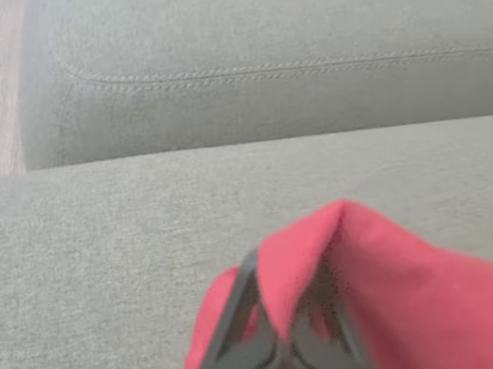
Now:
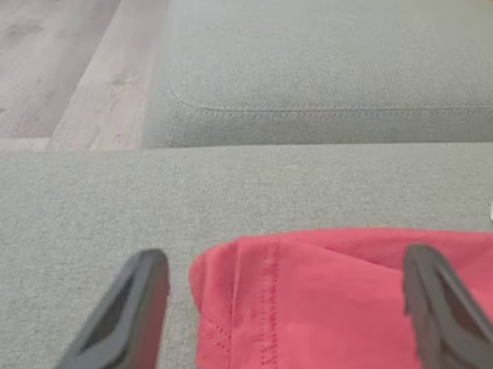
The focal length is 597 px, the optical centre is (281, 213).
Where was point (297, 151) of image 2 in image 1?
[238, 182]
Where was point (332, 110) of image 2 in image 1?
[267, 70]
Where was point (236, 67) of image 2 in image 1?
[134, 14]
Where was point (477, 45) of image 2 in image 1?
out of view
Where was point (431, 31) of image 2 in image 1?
out of view
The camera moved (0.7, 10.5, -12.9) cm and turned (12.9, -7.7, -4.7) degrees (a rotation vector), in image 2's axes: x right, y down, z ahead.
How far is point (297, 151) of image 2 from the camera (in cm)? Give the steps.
Match in image 1: (238, 182)
Lens distortion: small
Corrected for the turn = (238, 182) rotated by (-12.9, 7.7, 4.7) degrees = (316, 317)
Disparity in y = 317 − 151 = 166 px
Pixels from centre = 317 − 213 = 104 px
Depth = (focal length × move down − pixels from centre × move ahead) ÷ disparity = (597 × 10.5 − 104 × (-12.9)) ÷ 166 = (6268.5 − (-1341.6)) ÷ 166 = 7610.1 ÷ 166 = 45.8 cm
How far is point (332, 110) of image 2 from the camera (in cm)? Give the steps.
Match in image 1: (267, 70)
Lens distortion: small
Corrected for the turn = (267, 70) rotated by (-12.9, 7.7, 4.7) degrees = (353, 209)
Disparity in y = 209 − 110 = 99 px
Pixels from centre = 209 − 213 = -4 px
Depth = (focal length × move down − pixels from centre × move ahead) ÷ disparity = (597 × 10.5 − (-4) × (-12.9)) ÷ 99 = (6268.5 − 51.6) ÷ 99 = 6216.9 ÷ 99 = 62.8 cm
